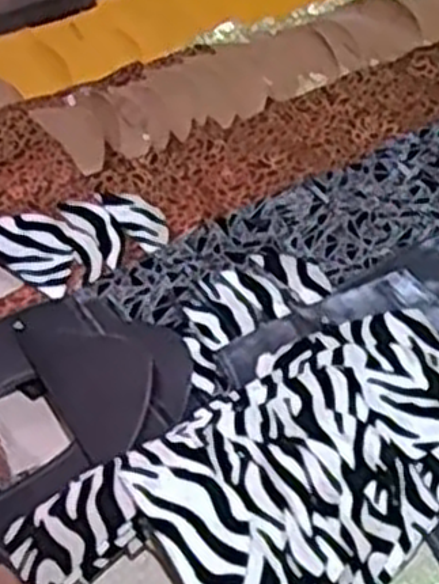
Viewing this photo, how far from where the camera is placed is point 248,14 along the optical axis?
3.409 ft

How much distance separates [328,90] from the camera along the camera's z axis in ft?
2.899

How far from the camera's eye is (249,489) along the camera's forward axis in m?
0.610

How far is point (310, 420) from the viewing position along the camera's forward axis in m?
0.646

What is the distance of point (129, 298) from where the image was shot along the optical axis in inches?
29.02

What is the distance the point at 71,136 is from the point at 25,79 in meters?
0.089

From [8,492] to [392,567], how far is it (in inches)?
9.50

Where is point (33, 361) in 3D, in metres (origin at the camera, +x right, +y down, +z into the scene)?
(-0.129, 0.048, 0.703)

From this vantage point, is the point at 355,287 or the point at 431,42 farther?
the point at 431,42

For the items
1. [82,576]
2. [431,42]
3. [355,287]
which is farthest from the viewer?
[431,42]

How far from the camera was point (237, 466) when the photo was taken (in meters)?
0.620

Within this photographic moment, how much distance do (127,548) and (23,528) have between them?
0.066 meters

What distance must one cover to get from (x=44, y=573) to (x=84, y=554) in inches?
1.00

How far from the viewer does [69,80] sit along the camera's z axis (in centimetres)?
92.3

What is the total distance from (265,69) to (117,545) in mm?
481

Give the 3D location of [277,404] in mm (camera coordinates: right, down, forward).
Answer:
(38, 72, 652)

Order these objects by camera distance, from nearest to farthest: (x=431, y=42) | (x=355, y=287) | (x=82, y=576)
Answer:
(x=82, y=576) → (x=355, y=287) → (x=431, y=42)

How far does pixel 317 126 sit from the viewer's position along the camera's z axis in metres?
0.862

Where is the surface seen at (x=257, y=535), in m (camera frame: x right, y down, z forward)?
(0.023, 0.142, 0.592)

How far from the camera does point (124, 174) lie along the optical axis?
838 millimetres

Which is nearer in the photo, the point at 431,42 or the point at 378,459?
the point at 378,459

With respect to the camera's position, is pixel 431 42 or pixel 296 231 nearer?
pixel 296 231

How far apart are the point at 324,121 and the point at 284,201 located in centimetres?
10.9
